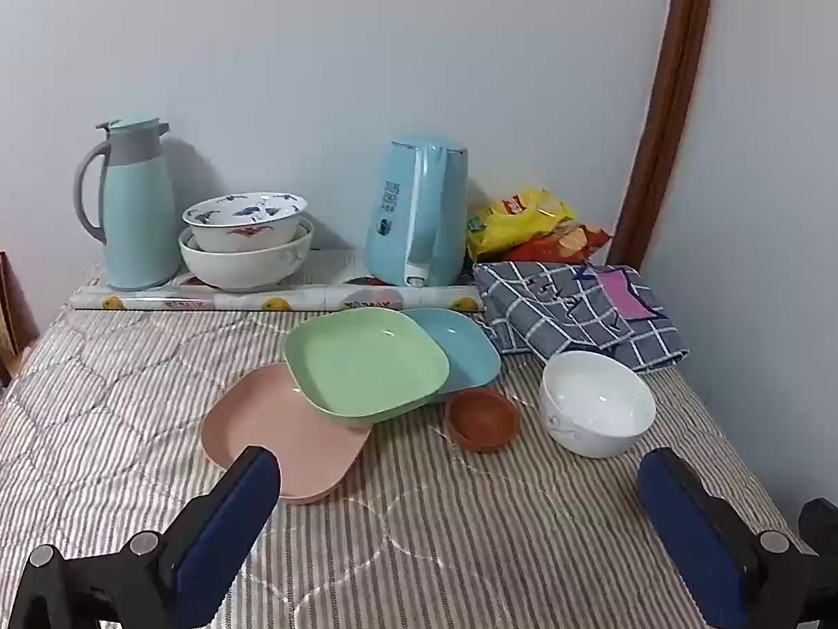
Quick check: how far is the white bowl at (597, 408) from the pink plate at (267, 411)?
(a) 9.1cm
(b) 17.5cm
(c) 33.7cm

(c)

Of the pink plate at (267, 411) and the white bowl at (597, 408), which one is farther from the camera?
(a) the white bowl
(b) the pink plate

(a)

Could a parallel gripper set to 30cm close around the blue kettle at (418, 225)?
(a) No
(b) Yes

(b)

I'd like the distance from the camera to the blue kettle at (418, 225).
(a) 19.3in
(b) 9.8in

(a)

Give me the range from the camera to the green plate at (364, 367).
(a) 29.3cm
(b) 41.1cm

(b)

